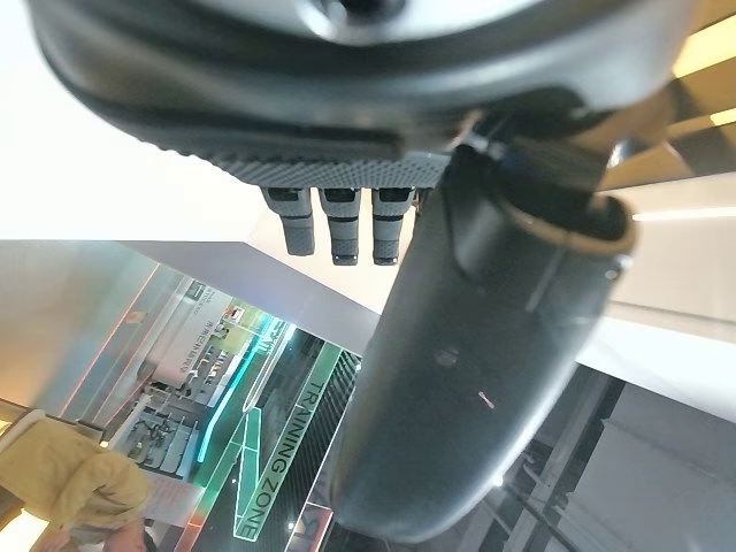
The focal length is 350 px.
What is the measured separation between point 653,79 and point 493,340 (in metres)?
0.045

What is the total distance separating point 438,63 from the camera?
4.4cm

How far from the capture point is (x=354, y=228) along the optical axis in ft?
0.530

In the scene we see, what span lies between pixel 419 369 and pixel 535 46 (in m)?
0.050

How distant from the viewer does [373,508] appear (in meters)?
0.081

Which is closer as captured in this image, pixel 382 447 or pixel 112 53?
pixel 112 53

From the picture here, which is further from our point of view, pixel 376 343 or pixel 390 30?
pixel 376 343

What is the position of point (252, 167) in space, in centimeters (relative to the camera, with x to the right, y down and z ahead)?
(-2.7, -2.6, 7.3)

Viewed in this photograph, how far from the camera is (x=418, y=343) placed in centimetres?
6.0

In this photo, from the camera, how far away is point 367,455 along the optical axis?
0.076 metres

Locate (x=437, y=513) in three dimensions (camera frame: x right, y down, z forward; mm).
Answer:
(12, 48, 77)

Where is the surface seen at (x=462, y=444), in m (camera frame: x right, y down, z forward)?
(0.015, 0.029, 0.067)

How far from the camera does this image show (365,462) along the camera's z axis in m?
0.077

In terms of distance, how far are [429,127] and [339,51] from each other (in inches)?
0.68

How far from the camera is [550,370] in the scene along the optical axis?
0.188 ft

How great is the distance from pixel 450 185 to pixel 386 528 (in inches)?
3.07

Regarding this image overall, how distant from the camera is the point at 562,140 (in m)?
0.052

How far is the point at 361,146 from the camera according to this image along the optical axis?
62 mm

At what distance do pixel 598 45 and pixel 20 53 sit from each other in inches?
7.90

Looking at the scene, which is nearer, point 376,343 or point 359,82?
point 359,82
